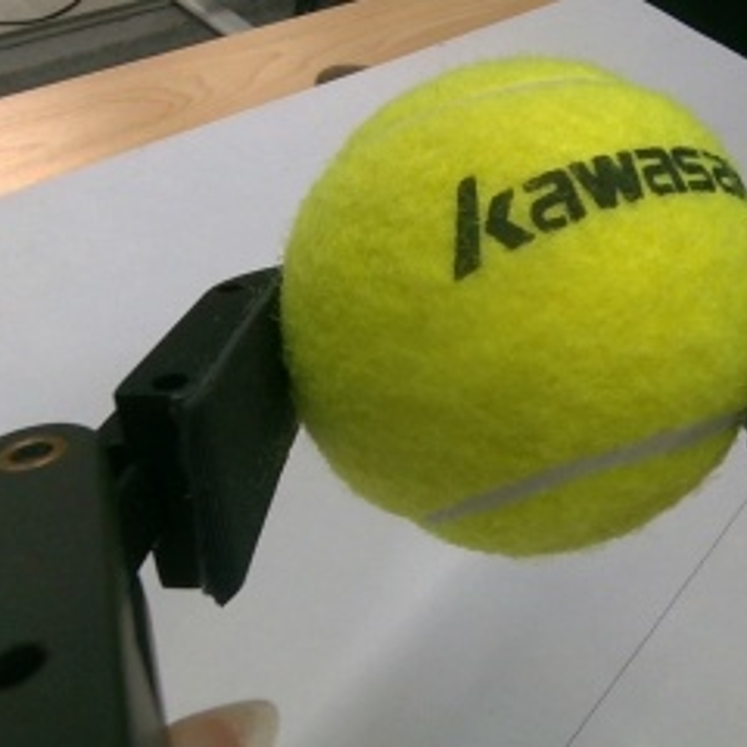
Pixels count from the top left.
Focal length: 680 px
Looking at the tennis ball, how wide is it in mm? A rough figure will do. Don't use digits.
Sixty-two millimetres.

